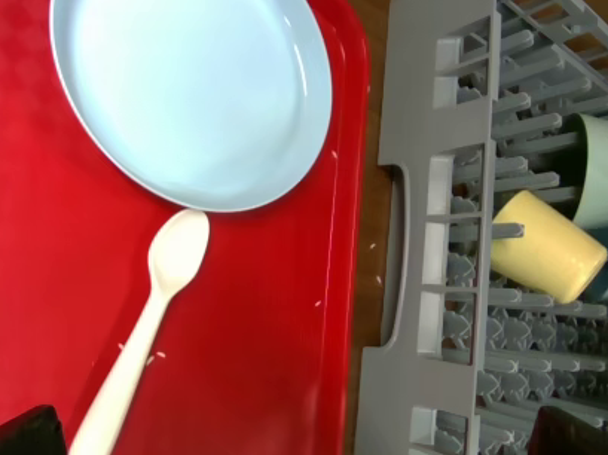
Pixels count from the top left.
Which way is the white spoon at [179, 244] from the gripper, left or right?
left
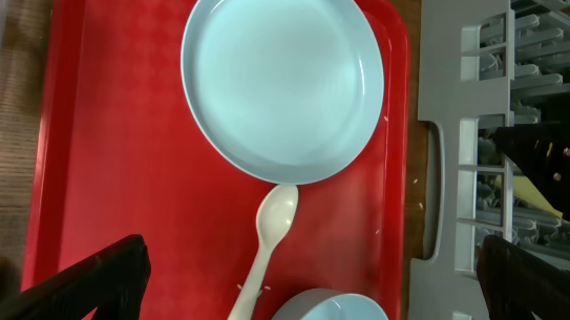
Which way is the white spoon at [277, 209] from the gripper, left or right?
left
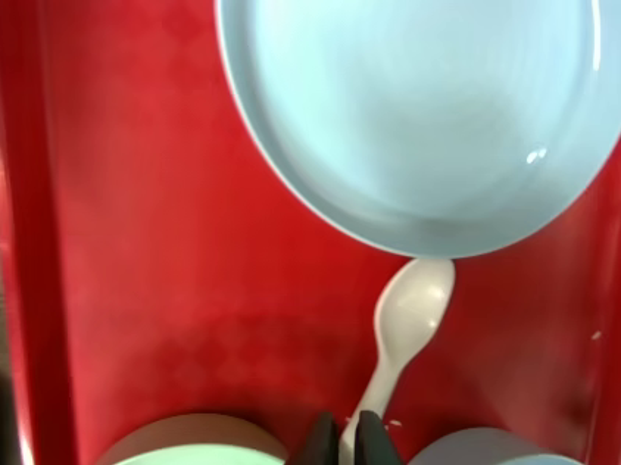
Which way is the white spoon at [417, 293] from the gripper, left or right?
right
